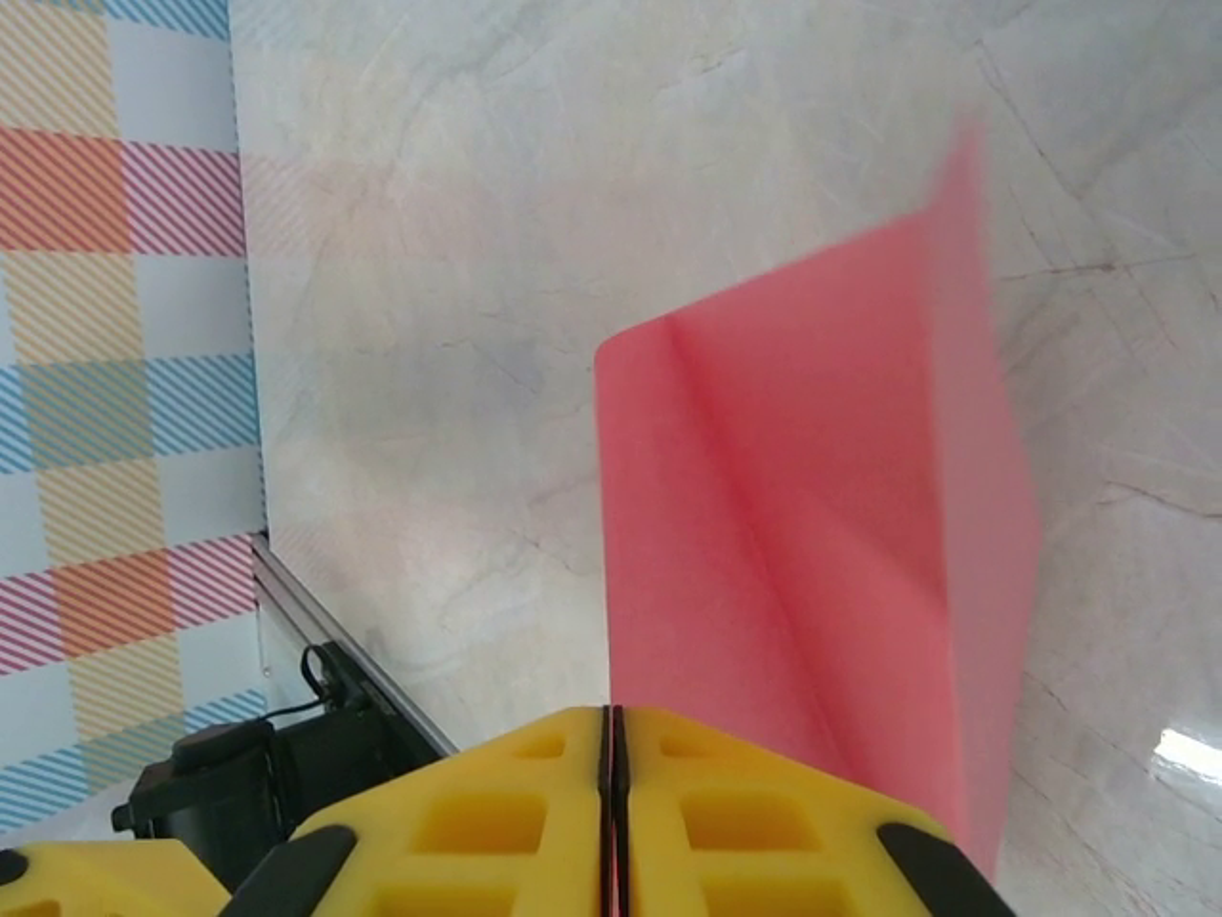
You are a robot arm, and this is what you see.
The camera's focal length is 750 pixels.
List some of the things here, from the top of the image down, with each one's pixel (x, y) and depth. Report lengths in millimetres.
1. checkered tablecloth: [130, 490], 659 mm
2. pink folded paper: [820, 520], 203 mm

